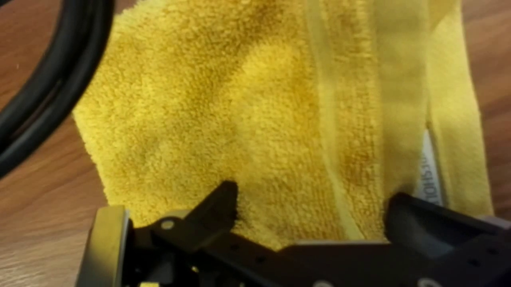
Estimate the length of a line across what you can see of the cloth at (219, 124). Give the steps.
Real size ≈ 19.7 cm
Opposite edges: (76, 124), (480, 124)
Size in the image = 480 − 76 = 404 px
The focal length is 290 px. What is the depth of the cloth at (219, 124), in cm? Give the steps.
Distance = focal length × real size / size in the image = 290 × 19.7 / 404 = 14.1 cm
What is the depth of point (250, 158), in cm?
14.4
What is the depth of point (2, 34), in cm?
17.5
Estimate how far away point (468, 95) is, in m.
0.124
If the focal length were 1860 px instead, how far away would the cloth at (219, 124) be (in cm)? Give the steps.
Distance = focal length × real size / size in the image = 1860 × 19.7 / 404 = 90.7 cm
